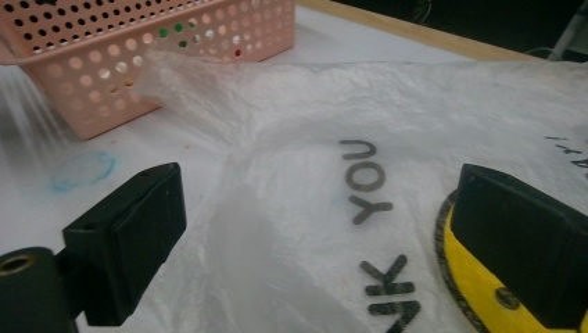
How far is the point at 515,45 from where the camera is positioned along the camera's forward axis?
144.5cm

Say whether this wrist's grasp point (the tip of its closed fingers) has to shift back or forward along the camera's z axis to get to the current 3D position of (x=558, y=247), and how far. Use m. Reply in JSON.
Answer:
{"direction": "back", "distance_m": 0.050}

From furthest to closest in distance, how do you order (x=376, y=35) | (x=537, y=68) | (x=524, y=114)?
(x=376, y=35), (x=537, y=68), (x=524, y=114)

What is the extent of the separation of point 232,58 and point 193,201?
7.22 inches

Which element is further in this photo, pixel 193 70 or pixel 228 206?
pixel 193 70

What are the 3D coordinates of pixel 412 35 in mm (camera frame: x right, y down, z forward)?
(167, -184, 422)

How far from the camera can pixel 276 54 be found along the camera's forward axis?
0.38 metres

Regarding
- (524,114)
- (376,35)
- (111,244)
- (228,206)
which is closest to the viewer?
(111,244)

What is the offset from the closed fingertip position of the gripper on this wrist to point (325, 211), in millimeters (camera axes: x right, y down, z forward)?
(13, 24, 93)

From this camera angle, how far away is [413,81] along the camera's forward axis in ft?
0.99

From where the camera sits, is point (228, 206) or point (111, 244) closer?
point (111, 244)

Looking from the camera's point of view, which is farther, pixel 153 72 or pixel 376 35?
pixel 376 35

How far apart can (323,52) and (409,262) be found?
28.4 centimetres

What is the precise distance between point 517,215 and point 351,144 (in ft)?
0.58

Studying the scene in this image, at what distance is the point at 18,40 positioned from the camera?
1.161ft

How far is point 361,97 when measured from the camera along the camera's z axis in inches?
11.57

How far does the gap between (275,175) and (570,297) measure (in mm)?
185

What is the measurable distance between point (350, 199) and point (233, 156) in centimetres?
10.3

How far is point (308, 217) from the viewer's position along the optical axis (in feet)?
0.67

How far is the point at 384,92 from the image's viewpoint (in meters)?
0.30

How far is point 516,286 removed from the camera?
7.2 centimetres

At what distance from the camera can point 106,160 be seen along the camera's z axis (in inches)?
10.10

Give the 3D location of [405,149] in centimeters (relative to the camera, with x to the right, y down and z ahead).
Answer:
(8.8, -1.4, 23.8)

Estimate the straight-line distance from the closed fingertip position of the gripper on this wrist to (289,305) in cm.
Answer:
8.9

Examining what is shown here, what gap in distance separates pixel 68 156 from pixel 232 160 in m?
0.15

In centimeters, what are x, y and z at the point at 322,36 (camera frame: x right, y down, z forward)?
(3.9, -17.5, 40.6)

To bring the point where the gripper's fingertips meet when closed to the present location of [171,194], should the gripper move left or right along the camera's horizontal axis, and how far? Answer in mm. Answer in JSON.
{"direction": "left", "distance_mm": 42}
